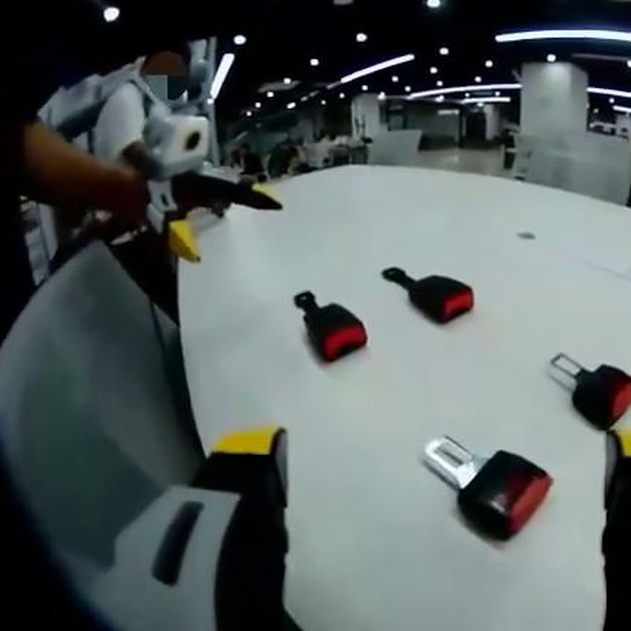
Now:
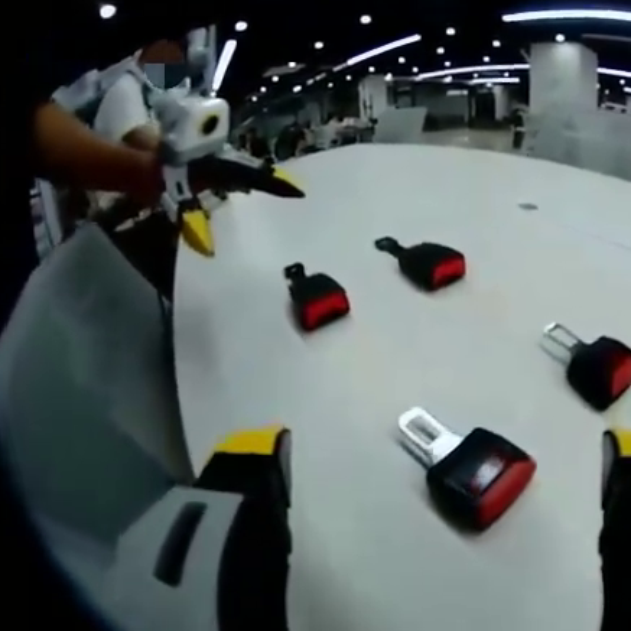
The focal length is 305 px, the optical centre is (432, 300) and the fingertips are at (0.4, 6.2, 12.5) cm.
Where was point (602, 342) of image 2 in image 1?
[603, 370]
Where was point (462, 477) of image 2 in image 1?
[492, 494]
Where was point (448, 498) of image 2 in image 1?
[478, 514]
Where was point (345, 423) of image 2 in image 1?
[374, 451]
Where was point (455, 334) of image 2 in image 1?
[468, 364]
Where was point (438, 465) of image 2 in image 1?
[467, 486]
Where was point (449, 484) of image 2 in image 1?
[480, 501]
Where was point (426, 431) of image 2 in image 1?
[453, 456]
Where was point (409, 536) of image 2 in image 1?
[443, 549]
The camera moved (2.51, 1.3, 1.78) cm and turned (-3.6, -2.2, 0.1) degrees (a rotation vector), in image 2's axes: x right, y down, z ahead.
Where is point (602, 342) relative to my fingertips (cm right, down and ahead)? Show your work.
In image 1: (603, 370)
Lens distortion: too large to triangulate
Depth by eye ≈ 20.8 cm
Right of the camera ≈ 13.2 cm
Down from the camera ≈ 3.3 cm
From the fingertips = (right, down, depth) - fingertips = (13.2, 3.3, 20.8) - (0.4, 6.2, 12.5) = (12.8, -2.9, 8.3) cm
Between the fingers? no
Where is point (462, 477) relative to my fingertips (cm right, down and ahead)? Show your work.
In image 1: (492, 494)
Lens distortion: too large to triangulate
Depth by eye ≈ 13.6 cm
Right of the camera ≈ 1.6 cm
Down from the camera ≈ 9.0 cm
From the fingertips = (right, down, depth) - fingertips = (1.6, 9.0, 13.6) - (0.4, 6.2, 12.5) = (1.2, 2.8, 1.1) cm
Between the fingers? no
